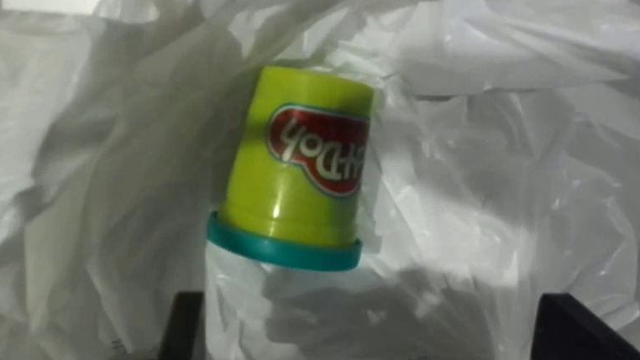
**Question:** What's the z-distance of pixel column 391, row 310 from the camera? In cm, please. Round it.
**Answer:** 23 cm

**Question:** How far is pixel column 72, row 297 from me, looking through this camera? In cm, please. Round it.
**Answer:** 19 cm

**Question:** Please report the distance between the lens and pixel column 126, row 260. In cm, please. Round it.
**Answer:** 22 cm

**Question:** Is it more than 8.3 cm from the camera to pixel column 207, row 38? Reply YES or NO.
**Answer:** YES

